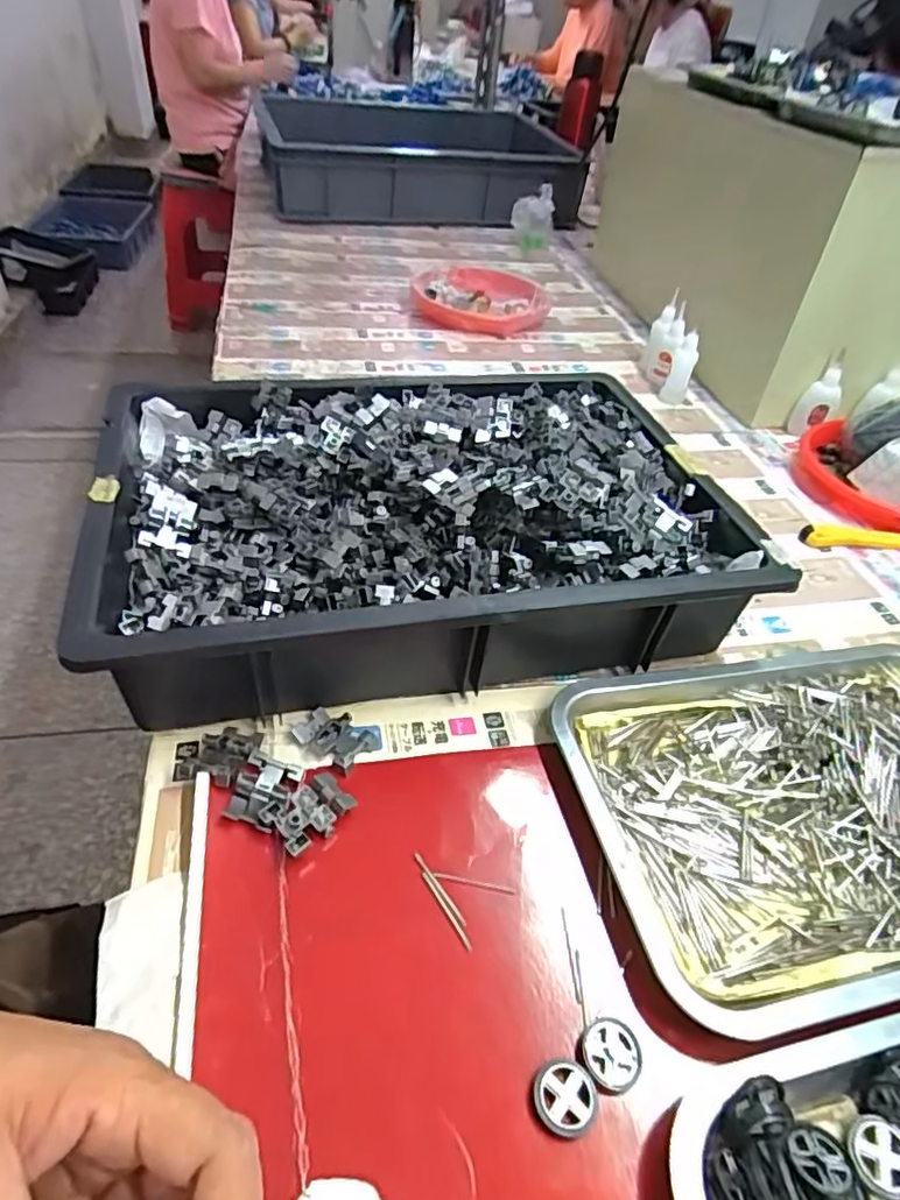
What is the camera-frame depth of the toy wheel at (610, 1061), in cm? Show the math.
Edges: (610, 1017), (610, 1095)
Physical size across the view: about 3.5 cm
Size in the image = 1095 - 1017 = 78 px
Focal length: about 670 px
Distance = focal length * physical size / size in the image = 670 * 3.5 / 78 = 30.1 cm
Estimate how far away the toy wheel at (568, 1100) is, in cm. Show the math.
Edges: (564, 1060), (564, 1140)
Physical size across the view: about 3.4 cm
Size in the image = 1140 - 1060 = 80 px
Distance = focal length * physical size / size in the image = 670 * 3.4 / 80 = 28.5 cm
